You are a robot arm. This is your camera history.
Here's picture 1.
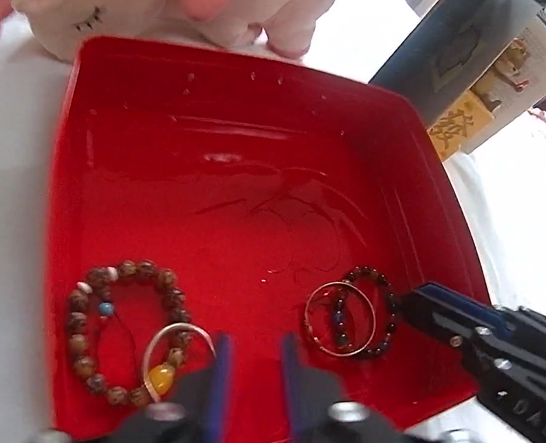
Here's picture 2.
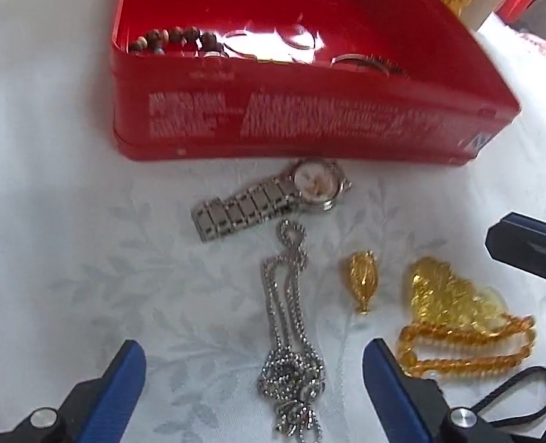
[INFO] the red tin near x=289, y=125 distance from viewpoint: 17.9 centimeters
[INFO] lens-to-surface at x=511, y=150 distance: 29.1 centimeters
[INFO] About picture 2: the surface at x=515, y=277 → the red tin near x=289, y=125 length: 18.9 centimeters
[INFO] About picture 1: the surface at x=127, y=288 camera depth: 18.5 centimeters
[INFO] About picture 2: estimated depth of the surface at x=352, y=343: 16.5 centimeters
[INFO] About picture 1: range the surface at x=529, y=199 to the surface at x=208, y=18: 54.1 centimeters
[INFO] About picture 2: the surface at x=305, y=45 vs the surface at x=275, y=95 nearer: the surface at x=275, y=95
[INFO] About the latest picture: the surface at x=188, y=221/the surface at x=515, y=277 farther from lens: the surface at x=515, y=277
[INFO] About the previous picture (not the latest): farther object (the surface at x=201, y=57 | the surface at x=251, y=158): the surface at x=251, y=158
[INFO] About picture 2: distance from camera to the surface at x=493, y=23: 49.9 centimeters
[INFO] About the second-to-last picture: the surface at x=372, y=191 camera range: 30.8 centimeters
